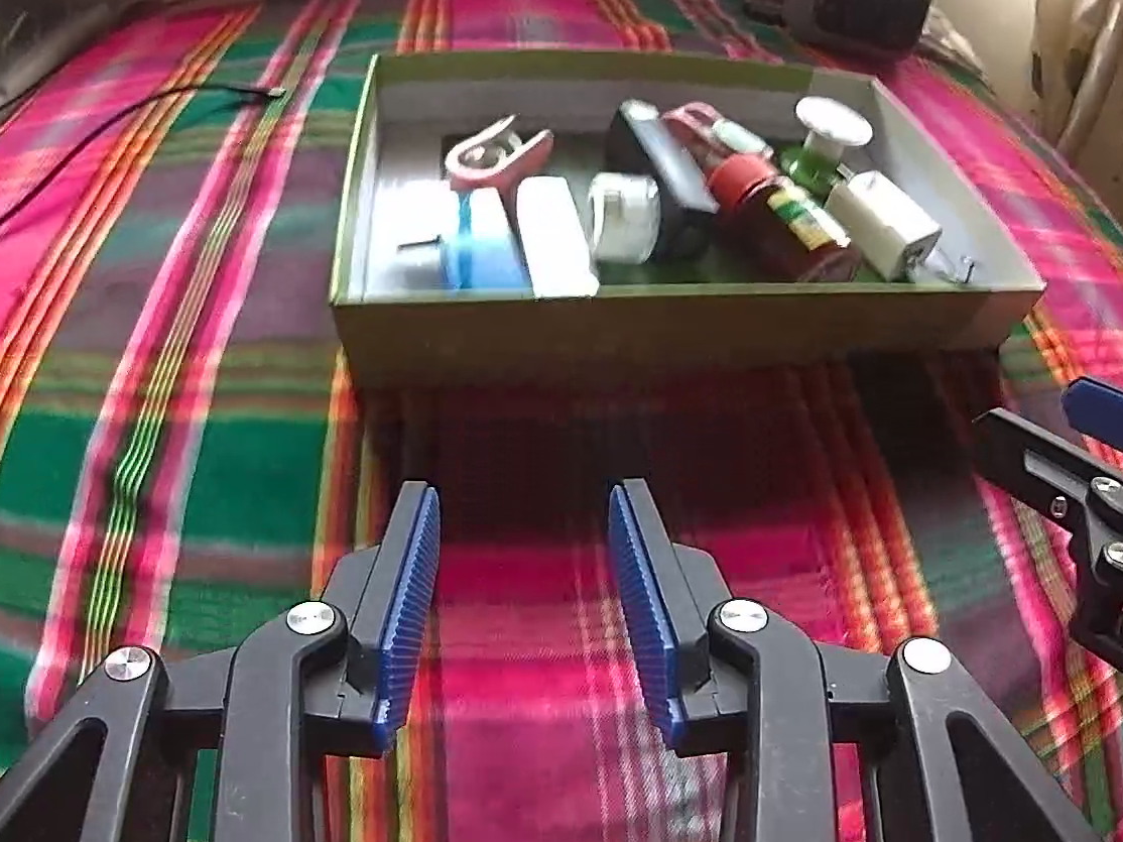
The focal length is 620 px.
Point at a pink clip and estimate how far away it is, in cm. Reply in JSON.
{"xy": [495, 155], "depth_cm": 21.8}
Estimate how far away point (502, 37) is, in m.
0.330
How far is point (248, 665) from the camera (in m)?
0.066
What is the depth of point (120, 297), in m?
0.190
